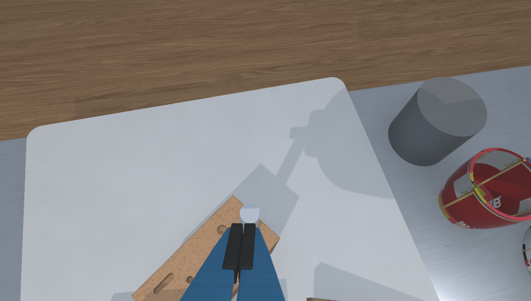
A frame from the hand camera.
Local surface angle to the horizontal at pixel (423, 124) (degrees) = 90
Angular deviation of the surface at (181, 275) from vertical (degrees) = 90
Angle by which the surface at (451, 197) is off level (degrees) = 83
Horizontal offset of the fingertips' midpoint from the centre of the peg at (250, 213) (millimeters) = 17
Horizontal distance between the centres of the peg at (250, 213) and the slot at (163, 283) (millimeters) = 62
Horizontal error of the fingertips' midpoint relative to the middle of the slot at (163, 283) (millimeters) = 52
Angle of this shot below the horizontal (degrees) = 63
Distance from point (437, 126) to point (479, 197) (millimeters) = 67
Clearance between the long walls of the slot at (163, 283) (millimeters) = 4
